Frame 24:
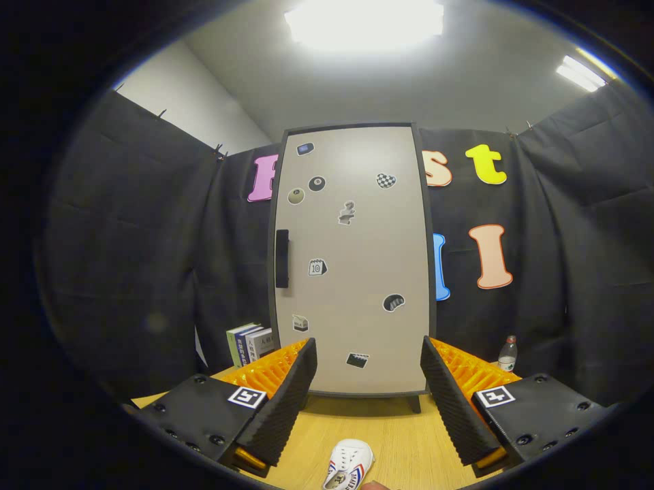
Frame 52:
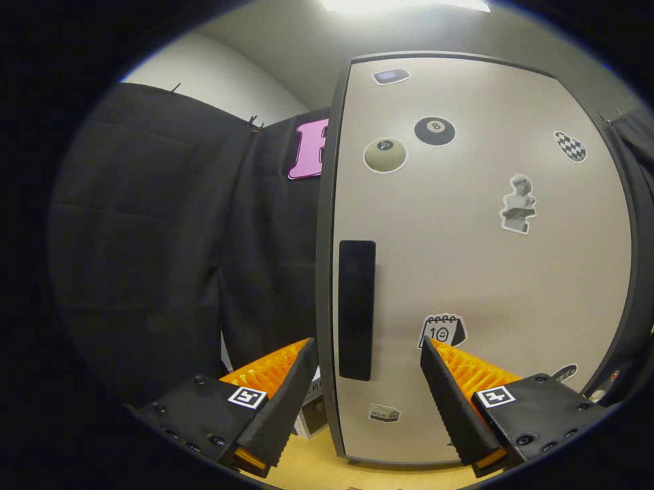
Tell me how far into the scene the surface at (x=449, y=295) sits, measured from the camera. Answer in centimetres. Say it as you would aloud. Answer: seventeen centimetres
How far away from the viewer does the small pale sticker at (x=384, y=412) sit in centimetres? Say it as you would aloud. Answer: nineteen centimetres
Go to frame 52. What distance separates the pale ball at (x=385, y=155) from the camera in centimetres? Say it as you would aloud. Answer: twenty-one centimetres
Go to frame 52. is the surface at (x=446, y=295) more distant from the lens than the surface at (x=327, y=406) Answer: no
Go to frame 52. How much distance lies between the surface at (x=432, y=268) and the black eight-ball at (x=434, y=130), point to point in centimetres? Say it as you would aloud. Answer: sixteen centimetres
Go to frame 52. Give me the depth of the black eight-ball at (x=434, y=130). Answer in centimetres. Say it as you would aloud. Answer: eighteen centimetres
